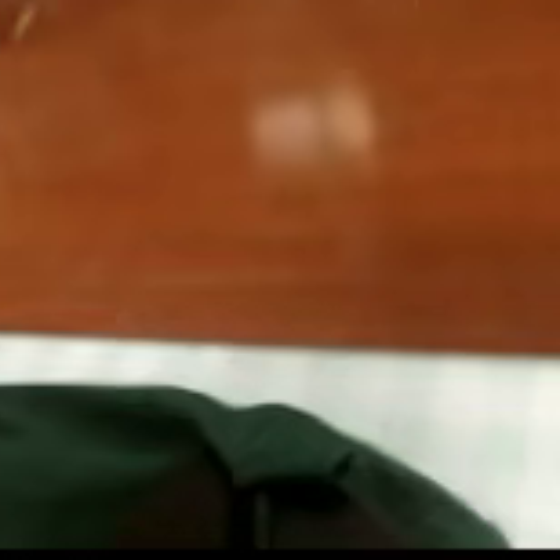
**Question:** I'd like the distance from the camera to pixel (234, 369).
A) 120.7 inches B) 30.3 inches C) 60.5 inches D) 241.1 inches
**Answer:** B

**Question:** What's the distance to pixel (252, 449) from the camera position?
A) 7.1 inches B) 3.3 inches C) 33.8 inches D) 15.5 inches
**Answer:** A

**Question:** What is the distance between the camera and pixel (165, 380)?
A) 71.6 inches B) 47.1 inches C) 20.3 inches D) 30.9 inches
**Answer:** D

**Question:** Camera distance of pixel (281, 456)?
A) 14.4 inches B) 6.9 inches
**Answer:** B

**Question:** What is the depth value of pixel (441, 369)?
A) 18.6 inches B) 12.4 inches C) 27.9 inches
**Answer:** C

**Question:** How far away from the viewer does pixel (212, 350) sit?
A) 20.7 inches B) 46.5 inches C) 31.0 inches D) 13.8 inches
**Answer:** C

